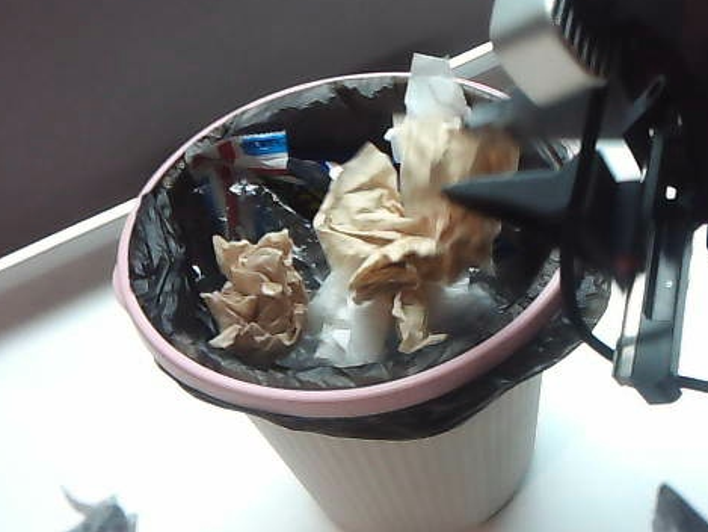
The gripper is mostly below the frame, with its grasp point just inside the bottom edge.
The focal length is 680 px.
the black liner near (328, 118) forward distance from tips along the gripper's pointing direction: 365 mm
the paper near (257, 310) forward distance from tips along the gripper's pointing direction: 203 mm
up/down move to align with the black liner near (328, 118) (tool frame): 65 mm down
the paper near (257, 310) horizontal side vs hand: Left
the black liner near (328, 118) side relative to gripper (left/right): Left
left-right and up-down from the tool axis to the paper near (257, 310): 85 mm left, 105 mm down
